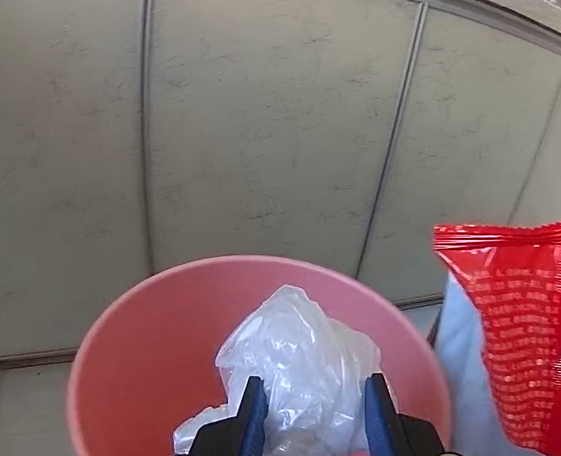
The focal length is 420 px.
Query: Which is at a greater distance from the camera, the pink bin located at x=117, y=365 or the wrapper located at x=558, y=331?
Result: the pink bin
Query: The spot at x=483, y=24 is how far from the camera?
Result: 59.6 centimetres
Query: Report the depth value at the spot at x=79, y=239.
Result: 60.5 centimetres
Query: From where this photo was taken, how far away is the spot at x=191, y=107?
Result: 55.7 centimetres
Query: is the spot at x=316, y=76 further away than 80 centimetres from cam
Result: no
